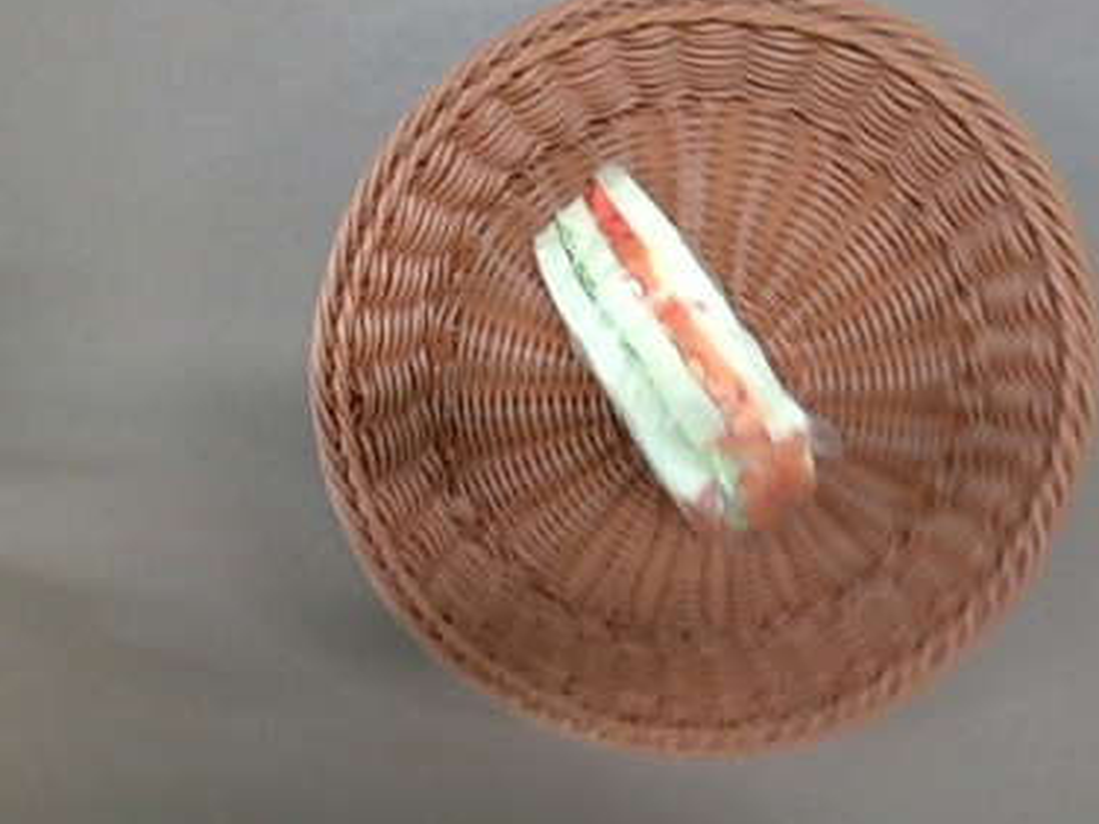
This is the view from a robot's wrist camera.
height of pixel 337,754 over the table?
0.0 inches

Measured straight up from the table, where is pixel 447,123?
2.2 inches

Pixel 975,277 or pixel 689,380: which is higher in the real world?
pixel 689,380

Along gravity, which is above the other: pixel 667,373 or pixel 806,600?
pixel 667,373

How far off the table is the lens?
18.8 inches

